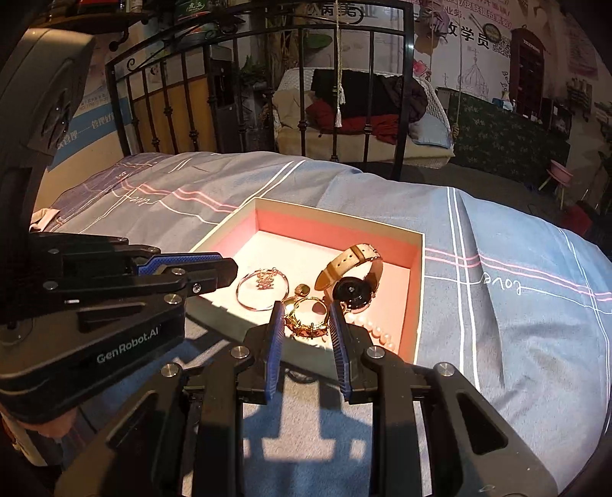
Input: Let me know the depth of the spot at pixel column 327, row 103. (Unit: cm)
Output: roughly 120 cm
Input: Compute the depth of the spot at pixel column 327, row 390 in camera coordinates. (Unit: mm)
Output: roughly 147 mm
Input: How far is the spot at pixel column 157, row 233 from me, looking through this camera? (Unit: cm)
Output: roughly 28 cm
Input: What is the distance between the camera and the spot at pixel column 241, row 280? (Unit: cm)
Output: roughly 23 cm
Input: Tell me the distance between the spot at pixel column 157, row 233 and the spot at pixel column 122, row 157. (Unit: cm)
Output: roughly 103 cm
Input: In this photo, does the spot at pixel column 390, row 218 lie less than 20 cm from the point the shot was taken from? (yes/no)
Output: no
